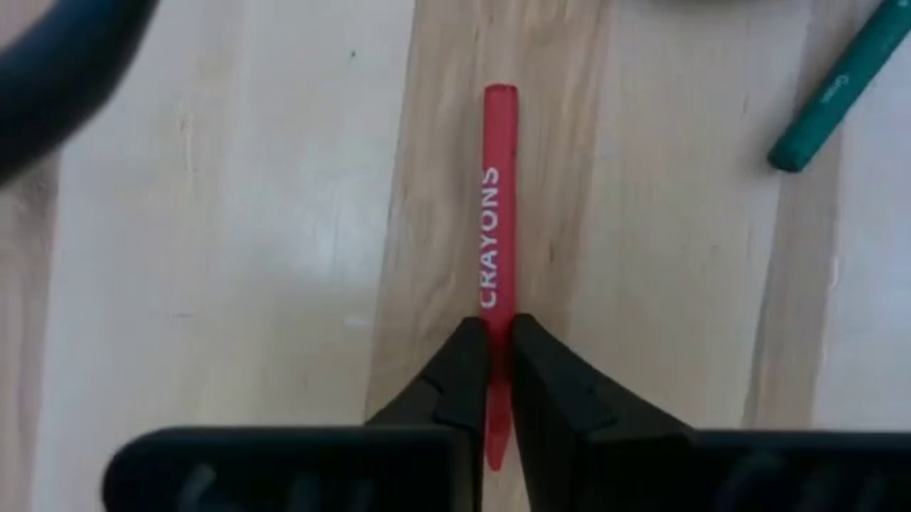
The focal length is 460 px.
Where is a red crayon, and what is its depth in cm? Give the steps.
Location: (501, 94)
Edge pixels: (494, 470), (500, 84)
Span in the image = √((500 − 494)² + (470 − 84)²) = 386 px
Real span ≈ 8.5 cm
Depth = focal length × real span ÷ span in the image = 460 × 8.5 ÷ 386 = 10.1 cm
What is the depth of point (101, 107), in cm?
11.0
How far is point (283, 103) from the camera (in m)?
0.11
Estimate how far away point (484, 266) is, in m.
0.10
